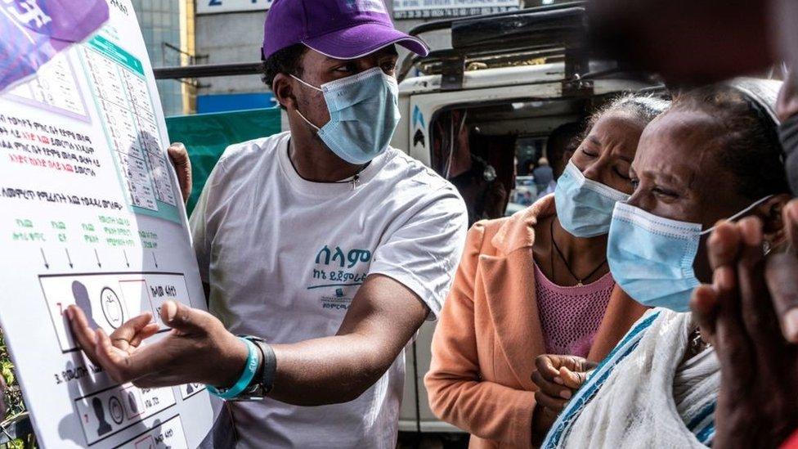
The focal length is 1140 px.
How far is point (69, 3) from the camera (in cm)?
117.6
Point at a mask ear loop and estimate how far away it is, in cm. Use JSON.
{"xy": [740, 213], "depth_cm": 116.3}
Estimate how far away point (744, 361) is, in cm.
89.0
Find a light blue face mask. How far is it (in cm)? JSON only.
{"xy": [656, 256], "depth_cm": 122.5}
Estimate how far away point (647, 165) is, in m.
1.22
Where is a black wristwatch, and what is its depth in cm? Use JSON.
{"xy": [262, 372], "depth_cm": 111.3}
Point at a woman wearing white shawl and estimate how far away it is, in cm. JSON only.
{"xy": [670, 265], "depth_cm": 123.1}
